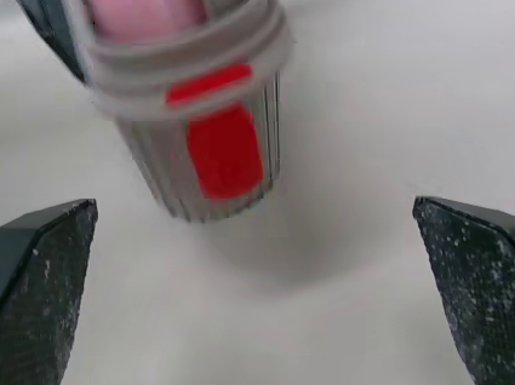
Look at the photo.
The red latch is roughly 17 millimetres across.
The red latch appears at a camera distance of 116 millimetres.
